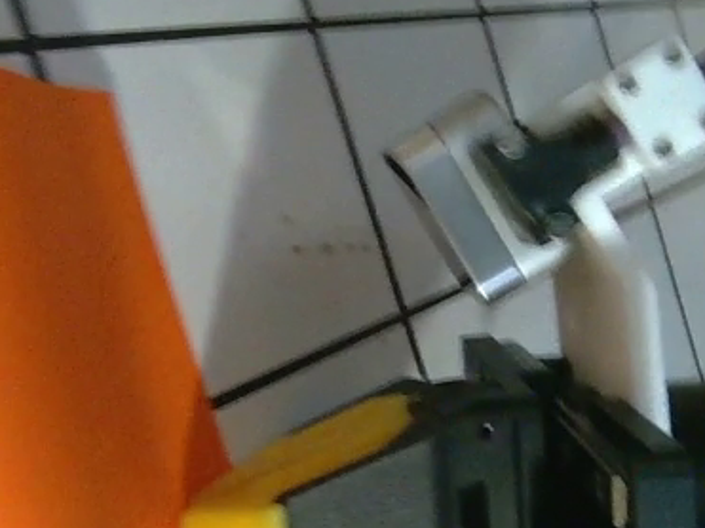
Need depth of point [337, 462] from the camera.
The distance between the lens and point [337, 462] is 0.162 m.
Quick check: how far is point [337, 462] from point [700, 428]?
Straight-line distance, point [337, 462] to point [700, 428]: 0.075 m.
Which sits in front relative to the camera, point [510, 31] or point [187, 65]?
Comparing point [510, 31] with point [187, 65], the nearer to the camera is point [187, 65].
